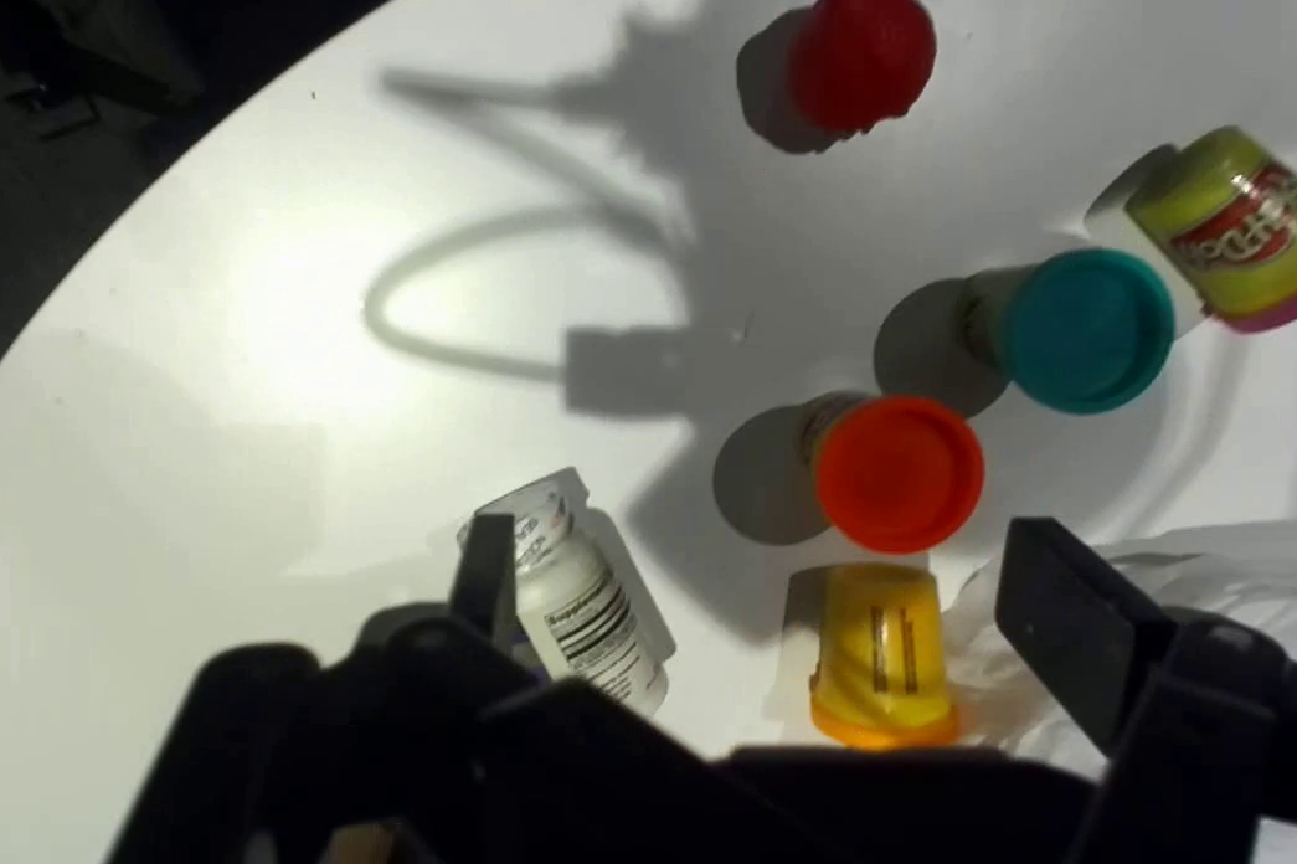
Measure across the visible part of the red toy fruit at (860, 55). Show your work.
Physical size: about 4.1 cm
Edge pixels: (804, 27), (924, 87)
Size in the image = sqrt((924 - 804)^2 + (87 - 27)^2) = 134 px
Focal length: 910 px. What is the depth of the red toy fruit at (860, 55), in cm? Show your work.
Distance = focal length * physical size / size in the image = 910 * 4.1 / 134 = 27.8 cm
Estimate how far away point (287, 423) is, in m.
0.32
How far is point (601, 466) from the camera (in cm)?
33.2
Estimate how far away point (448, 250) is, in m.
0.31
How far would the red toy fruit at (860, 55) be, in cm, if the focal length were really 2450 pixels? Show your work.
Distance = focal length * physical size / size in the image = 2450 * 4.1 / 134 = 75.0 cm
